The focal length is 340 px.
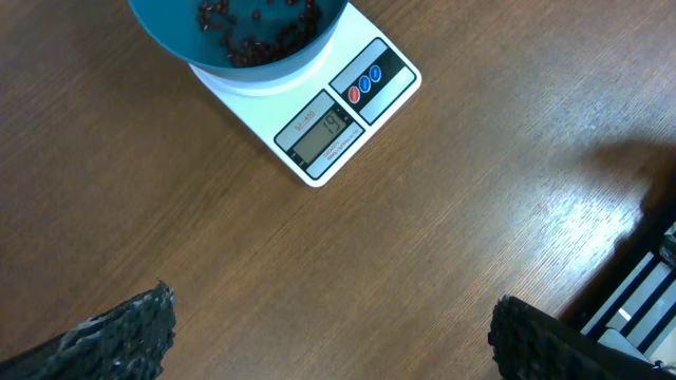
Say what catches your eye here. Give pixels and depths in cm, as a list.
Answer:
- scale display [326,131]: 31.8 cm

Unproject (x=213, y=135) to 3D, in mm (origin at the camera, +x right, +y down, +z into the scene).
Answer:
(-122, -54, 334)

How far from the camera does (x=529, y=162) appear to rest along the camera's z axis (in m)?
0.337

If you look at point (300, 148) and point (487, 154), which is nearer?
point (300, 148)

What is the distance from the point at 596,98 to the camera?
1.134 feet

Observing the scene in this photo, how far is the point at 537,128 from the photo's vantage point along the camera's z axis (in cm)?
34.1

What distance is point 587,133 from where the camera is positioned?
34.2 cm

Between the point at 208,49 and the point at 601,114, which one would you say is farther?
the point at 601,114

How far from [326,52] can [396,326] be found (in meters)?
0.264

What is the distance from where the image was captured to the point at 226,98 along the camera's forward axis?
31.3 centimetres

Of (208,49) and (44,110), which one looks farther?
(44,110)

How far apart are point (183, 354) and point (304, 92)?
0.265m

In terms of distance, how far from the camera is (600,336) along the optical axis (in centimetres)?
30.3

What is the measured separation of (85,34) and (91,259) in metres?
0.225

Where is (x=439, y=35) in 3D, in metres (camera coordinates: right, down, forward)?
(0.103, -0.159, 0.349)

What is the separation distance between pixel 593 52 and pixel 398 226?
273 mm

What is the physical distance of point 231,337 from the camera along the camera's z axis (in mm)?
314

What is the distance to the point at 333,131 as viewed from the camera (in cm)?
31.9
